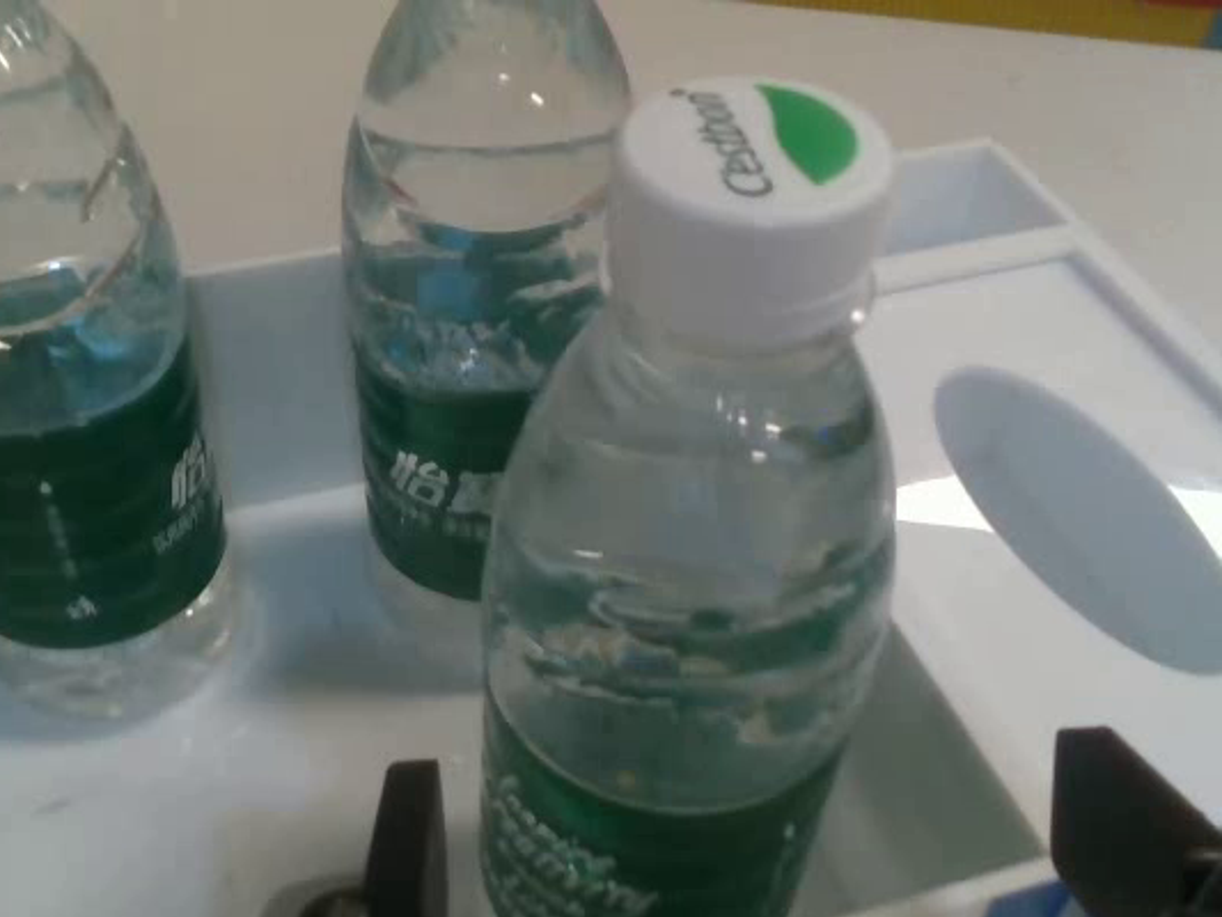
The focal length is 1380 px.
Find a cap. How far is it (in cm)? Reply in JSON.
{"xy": [750, 184], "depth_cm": 15.1}
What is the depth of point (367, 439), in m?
0.299
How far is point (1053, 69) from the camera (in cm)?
56.7
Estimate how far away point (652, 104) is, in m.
0.163
